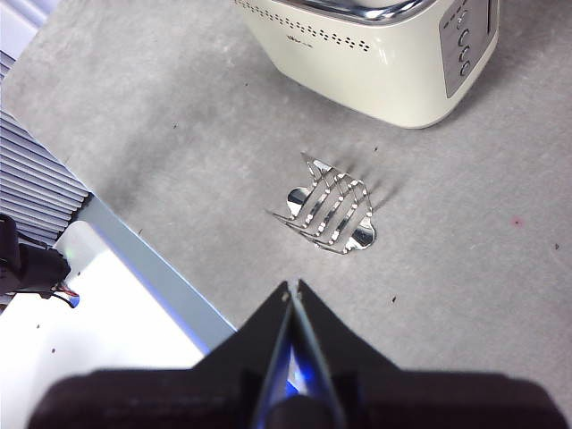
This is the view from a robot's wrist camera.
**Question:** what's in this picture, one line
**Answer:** A wrist camera view of a grey surface with a small shiny metal rack-like piece, a cream appliance and a dark gripper at the bottom.

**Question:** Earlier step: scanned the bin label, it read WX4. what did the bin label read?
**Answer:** The bin label read WX4.

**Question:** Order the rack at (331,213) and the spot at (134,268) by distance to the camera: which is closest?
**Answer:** the rack

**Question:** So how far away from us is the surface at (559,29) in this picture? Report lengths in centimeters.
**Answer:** 41 cm

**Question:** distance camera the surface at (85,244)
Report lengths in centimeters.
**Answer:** 58 cm

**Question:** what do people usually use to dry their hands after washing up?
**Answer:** A towel

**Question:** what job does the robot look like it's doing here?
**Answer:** Probably picking up a metal item

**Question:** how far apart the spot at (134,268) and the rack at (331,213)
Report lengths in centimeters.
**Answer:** 28 cm

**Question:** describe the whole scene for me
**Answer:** A grey, speckled surface fills most of the view, with a cream appliance with side buttons near the top and a shiny slatted metal piece in the middle. Dark gripper fingers come in from the bottom edge. On the left there's a white surface, a ridged grey area and a dark object with wires.

